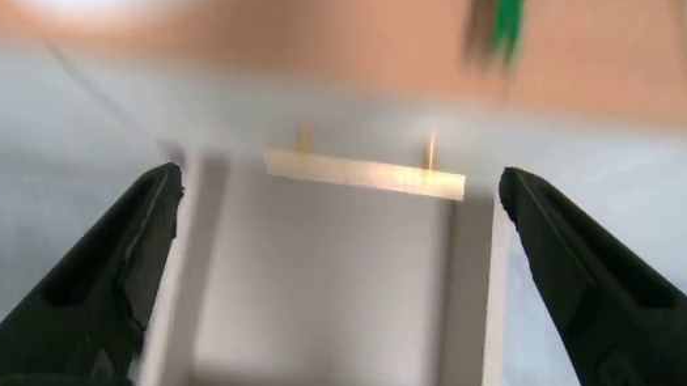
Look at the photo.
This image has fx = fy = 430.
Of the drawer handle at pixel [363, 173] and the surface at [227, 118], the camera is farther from the drawer handle at pixel [363, 173].
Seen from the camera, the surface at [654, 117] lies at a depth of 22.0 cm.
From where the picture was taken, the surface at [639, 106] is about 22.1 cm away.
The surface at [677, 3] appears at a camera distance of 23.3 cm.
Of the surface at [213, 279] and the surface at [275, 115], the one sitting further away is the surface at [213, 279].
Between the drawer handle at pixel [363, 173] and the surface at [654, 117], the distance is 18.4 cm.
